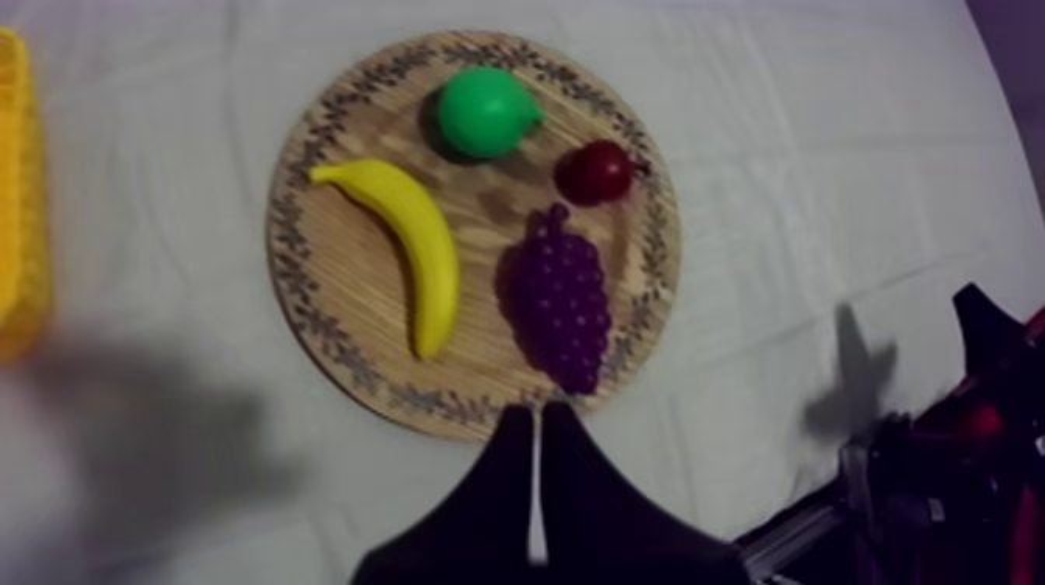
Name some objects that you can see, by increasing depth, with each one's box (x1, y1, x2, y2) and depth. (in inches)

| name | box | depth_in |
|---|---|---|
| yellow plastic basket | [0, 28, 53, 363] | 9.9 |
| yellow banana | [309, 159, 460, 359] | 15.7 |
| green lime | [437, 67, 543, 159] | 15.9 |
| round wooden board | [267, 33, 680, 440] | 16.1 |
| purple grape bunch | [507, 204, 611, 395] | 16.3 |
| red cherry tomato | [555, 140, 633, 205] | 17.5 |

